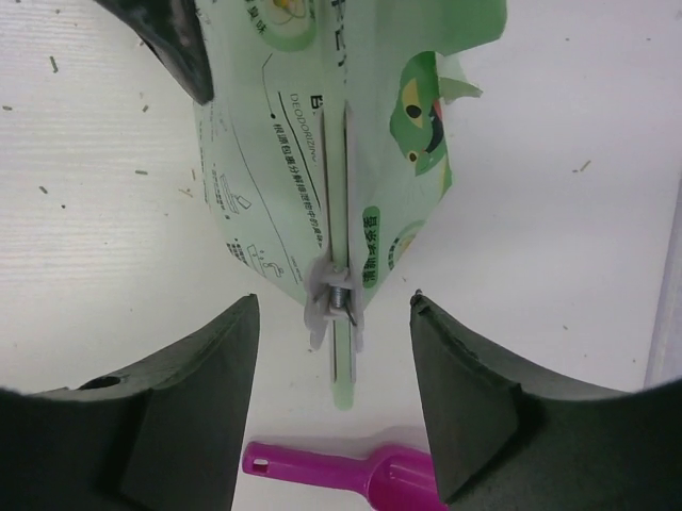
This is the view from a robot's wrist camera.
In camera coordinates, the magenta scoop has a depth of 38 cm.
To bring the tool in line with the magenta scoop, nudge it right.
